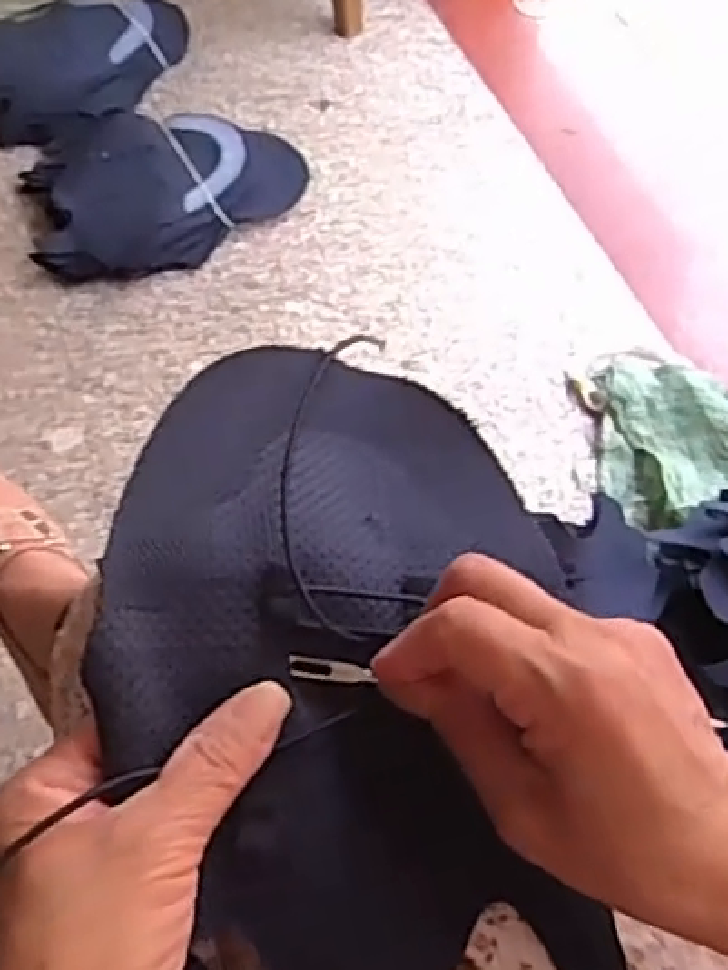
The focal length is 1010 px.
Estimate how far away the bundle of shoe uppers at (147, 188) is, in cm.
115.7
